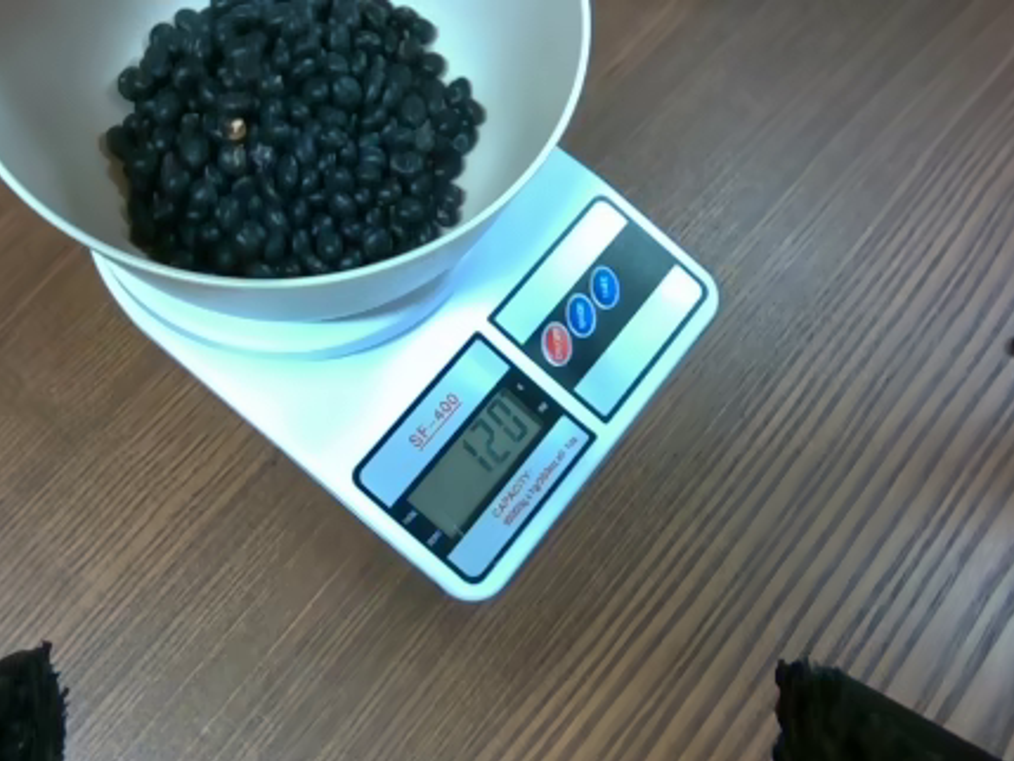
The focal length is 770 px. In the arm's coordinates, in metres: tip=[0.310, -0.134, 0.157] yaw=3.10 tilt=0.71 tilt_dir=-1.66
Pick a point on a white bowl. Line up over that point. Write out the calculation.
White bowl: pixel (39, 55)
Where the gripper would land: (413, 654)
Offset right in the picture ≈ -0.114 m
Offset up in the picture ≈ 0.169 m
Picture right, in the arm's axes = (cos(yaw), sin(yaw)) = (cos(3.10), sin(3.10)) = (-0.999, 0.042)
Picture up, in the arm's axes = (-sin(yaw), cos(yaw)) = (-0.042, -0.999)
Move = offset right × picture right + offset up × picture up = -0.114 × (-0.999, 0.042) + 0.169 × (-0.042, -0.999) = (0.107, -0.174) m
Goal = tip + move = (0.310, -0.134) + (0.107, -0.174) = (0.417, -0.308) m
Distance to move = √(0.107² + (-0.174)²) = 0.204 m
Lined up already (within 0.02 m)? 0.204 ≥ 0.02, so no
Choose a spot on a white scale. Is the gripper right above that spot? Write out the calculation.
White scale: pixel (452, 402)
Where the gripper would land: (413, 654)
Offset right in the picture ≈ 0.012 m
Offset up in the picture ≈ 0.083 m
Picture right, in the arm's axes = (cos(yaw), sin(yaw)) = (cos(3.10), sin(3.10)) = (-0.999, 0.042)
Picture up, in the arm's axes = (-sin(yaw), cos(yaw)) = (-0.042, -0.999)
Move = offset right × picture right + offset up × picture up = 0.012 × (-0.999, 0.042) + 0.083 × (-0.042, -0.999) = (-0.015, -0.082) m
Goal = tip + move = (0.310, -0.134) + (-0.015, -0.082) = (0.295, -0.216) m
Distance to move = √((-0.015)² + (-0.082)²) = 0.083 m
Lined up (within 0.02 m)? 0.083 ≥ 0.02, so no
